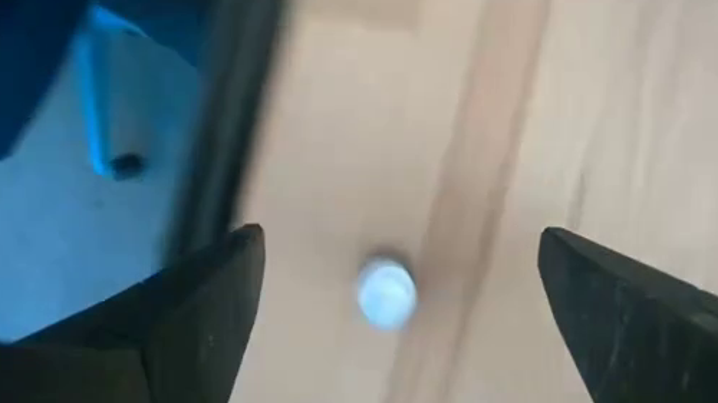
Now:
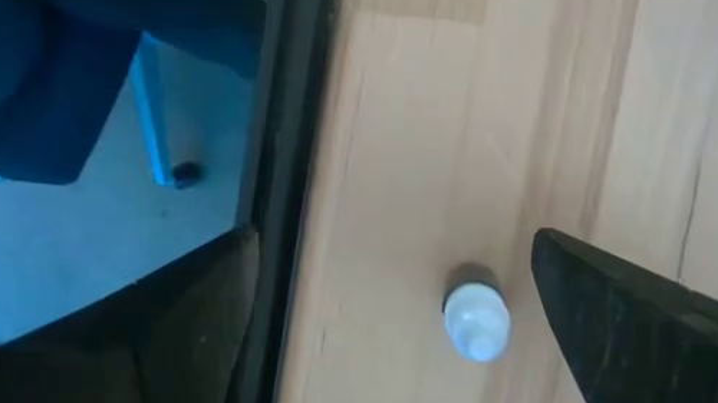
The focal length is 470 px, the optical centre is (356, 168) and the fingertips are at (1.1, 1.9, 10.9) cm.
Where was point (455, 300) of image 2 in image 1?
[369, 278]
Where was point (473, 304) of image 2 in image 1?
[384, 278]
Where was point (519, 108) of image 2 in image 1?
[439, 110]
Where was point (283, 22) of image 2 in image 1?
[236, 18]
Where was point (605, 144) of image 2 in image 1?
[510, 147]
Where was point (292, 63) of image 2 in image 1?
[241, 58]
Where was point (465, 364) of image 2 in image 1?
[377, 336]
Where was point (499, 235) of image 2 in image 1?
[412, 222]
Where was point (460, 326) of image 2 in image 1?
[374, 301]
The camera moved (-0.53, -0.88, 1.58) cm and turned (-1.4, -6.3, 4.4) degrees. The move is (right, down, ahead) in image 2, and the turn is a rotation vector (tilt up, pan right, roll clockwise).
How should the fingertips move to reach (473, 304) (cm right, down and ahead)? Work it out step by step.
In image 1: (384, 278)
Lens distortion: small
Without the rotation = (384, 278) rotated by (1.4, 6.3, -4.4) degrees = (444, 263)
Disparity in y = 263 - 304 = -41 px
Pixels from centre = 263 - 168 = 95 px
Depth = (focal length * move down - pixels from centre * move ahead) / disparity = (470 * (-0.88) - 95 * 1.58) / (-41) = (-413.6 - 150.1) / (-41) = -563.7 / (-41) = 13.7 cm
Right of the camera = (x - centre x) * depth / focal length = (473 - 356) * 13.7 / 470 = 3.4 cm
Down from the camera = (y - centre y) * depth / focal length = (304 - 168) * 13.7 / 470 = 4.0 cm
From the fingertips = (right, down, depth) - fingertips = (3.4, 4.0, 13.7) - (1.1, 1.9, 10.9) = (2.3, 2.1, 2.8) cm
Is that point where the fingertips would close? no
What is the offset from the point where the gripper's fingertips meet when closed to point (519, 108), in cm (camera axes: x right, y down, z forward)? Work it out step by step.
In image 1: (439, 110)
Lens distortion: small
Without the rotation = (439, 110) rotated by (1.4, 6.3, -4.4) degrees = (489, 88)
Disparity in x = 489 - 519 = -30 px
Pixels from centre = 489 - 356 = 133 px
Depth = (focal length * move right - pixels from centre * move ahead) / disparity = (470 * (-0.53) - 133 * 1.58) / (-30) = (-249.1 - 210.14) / (-30) = -459.24 / (-30) = 15.3 cm
Right of the camera = (x - centre x) * depth / focal length = (519 - 356) * 15.3 / 470 = 5.3 cm
Down from the camera = (y - centre y) * depth / focal length = (108 - 168) * 15.3 / 470 = -2.0 cm
From the fingertips = (right, down, depth) - fingertips = (5.3, -2.0, 15.3) - (1.1, 1.9, 10.9) = (4.2, -3.9, 4.4) cm
Is that point where the fingertips would close? no
